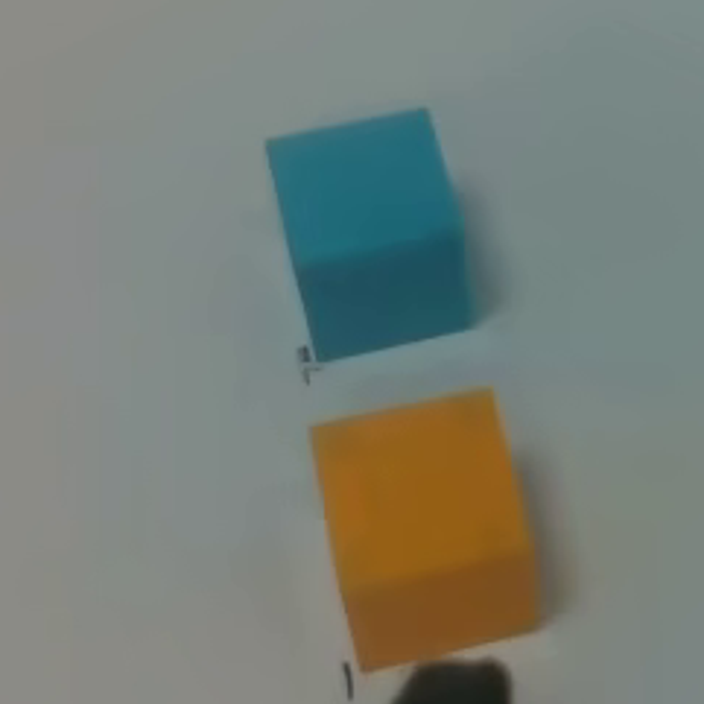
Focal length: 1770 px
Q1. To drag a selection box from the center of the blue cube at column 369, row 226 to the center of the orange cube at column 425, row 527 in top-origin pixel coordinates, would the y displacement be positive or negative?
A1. positive

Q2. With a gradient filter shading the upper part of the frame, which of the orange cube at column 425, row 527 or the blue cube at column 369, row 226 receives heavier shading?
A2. the blue cube

